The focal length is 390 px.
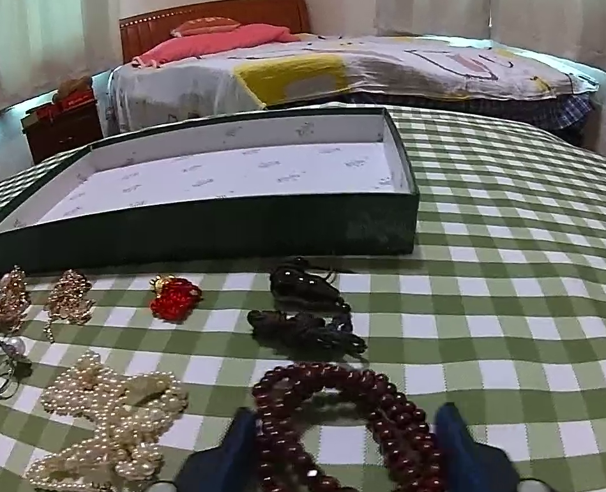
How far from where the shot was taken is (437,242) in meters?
0.210

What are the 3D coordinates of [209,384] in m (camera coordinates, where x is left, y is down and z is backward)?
(0.037, 0.051, -0.139)

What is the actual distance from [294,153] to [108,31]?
7.878 ft

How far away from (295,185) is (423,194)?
0.303ft

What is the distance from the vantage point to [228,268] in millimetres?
205

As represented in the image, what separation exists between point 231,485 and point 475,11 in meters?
2.011

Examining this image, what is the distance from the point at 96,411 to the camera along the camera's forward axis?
4.69 inches

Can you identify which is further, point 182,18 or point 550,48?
point 182,18

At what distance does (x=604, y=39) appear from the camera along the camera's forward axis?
102.1 centimetres

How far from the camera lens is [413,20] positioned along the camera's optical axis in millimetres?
1789

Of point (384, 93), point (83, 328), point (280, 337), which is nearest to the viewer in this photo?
point (280, 337)

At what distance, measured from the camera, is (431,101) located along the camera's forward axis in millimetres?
827

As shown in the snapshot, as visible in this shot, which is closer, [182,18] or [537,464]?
[537,464]

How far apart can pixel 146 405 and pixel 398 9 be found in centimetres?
229.5

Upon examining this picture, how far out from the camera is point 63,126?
185.5 centimetres

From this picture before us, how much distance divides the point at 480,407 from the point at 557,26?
1.706 m

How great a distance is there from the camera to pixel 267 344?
15.4cm

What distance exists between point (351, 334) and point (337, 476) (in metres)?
0.063

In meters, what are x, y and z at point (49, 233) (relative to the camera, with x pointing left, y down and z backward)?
(0.160, -0.015, -0.211)

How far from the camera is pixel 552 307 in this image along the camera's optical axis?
15.5 centimetres

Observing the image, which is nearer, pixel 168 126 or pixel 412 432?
pixel 412 432

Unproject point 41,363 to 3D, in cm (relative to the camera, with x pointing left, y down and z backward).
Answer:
(13.2, 5.0, -15.6)

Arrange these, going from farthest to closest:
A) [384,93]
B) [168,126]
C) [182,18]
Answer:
[182,18] → [384,93] → [168,126]
